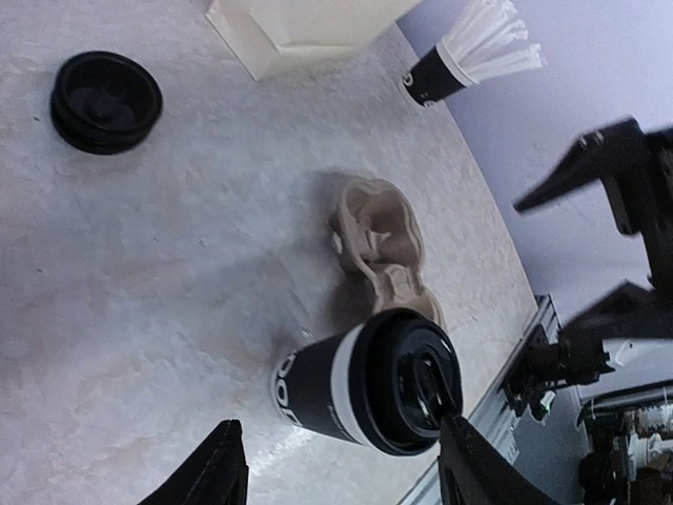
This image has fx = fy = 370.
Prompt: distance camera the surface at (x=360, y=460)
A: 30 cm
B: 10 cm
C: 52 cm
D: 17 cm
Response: A

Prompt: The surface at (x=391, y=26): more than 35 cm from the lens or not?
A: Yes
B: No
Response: A

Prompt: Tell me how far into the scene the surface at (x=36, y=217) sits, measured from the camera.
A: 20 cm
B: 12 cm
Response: A

